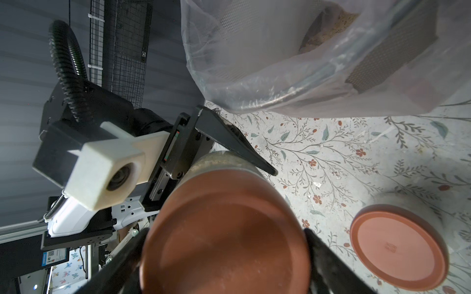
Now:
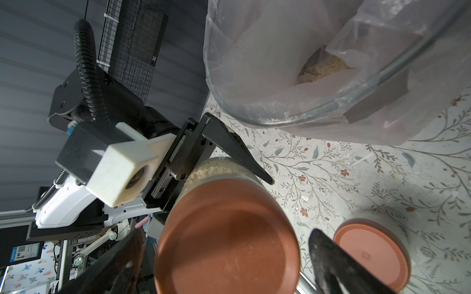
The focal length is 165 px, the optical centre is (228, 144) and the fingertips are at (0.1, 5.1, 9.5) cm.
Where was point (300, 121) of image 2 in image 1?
[289, 98]
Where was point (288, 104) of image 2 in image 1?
[272, 78]
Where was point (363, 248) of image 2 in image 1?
[386, 238]
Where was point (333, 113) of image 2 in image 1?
[330, 79]
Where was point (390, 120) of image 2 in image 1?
[413, 82]
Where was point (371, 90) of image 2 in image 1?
[382, 38]
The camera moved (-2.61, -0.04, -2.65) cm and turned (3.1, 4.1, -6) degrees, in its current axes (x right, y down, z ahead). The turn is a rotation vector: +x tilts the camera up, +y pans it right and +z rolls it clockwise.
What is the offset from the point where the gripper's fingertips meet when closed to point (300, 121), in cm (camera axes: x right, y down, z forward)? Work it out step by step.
In image 1: (289, 98)
Lens distortion: small
With the camera's turn undone = (289, 98) rotated by (-3.1, -4.1, 6) degrees = (279, 114)
Shift in x = 279 - 300 = -21 px
Pixels from centre = 279 - 228 = 51 px
Depth = (focal length × move right - pixels from centre × move ahead) / shift = (165 × (-2.61) - 51 × (-2.65)) / (-21) = (-430.65 - (-135.15)) / (-21) = -295.5 / (-21) = 14.1 cm
Right of the camera ≈ 6.2 cm
Down from the camera ≈ -1.8 cm
From the fingertips = (right, down, depth) - fingertips = (6.2, -1.8, 14.1) - (0.1, 5.1, 9.5) = (6.1, -6.9, 4.6) cm
Is that point where the fingertips would close? no
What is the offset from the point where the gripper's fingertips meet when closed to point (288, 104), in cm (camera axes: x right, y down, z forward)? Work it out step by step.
In image 1: (272, 78)
Lens distortion: small
With the camera's turn undone = (272, 78) rotated by (-3.1, -4.1, 6) degrees = (265, 93)
Shift in x = 265 - 288 = -23 px
Pixels from centre = 265 - 228 = 37 px
Depth = (focal length × move right - pixels from centre × move ahead) / shift = (165 × (-2.61) - 37 × (-2.65)) / (-23) = (-430.65 - (-98.05)) / (-23) = -332.6 / (-23) = 14.5 cm
Right of the camera ≈ 5.3 cm
Down from the camera ≈ -3.3 cm
From the fingertips = (right, down, depth) - fingertips = (5.3, -3.3, 14.5) - (0.1, 5.1, 9.5) = (5.2, -8.4, 5.0) cm
Is that point where the fingertips would close? no
